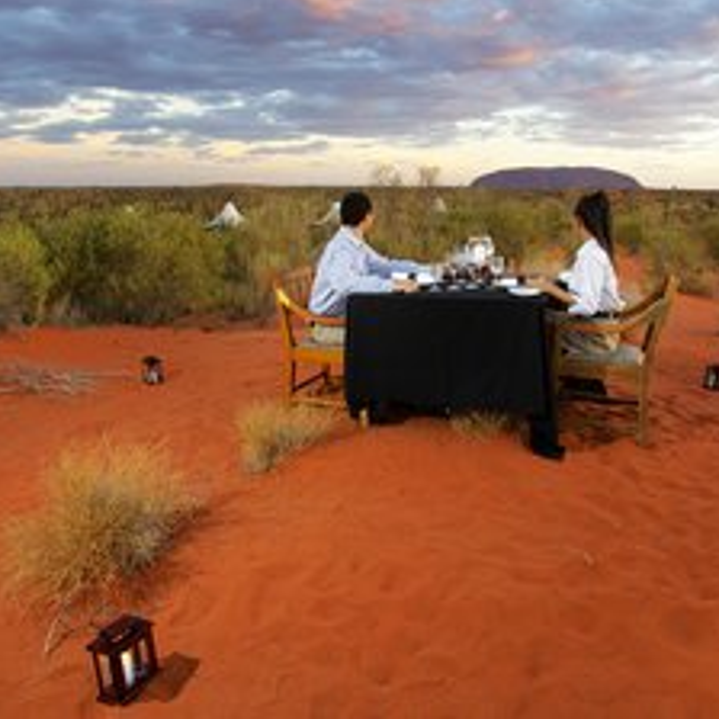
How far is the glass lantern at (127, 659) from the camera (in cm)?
271.3
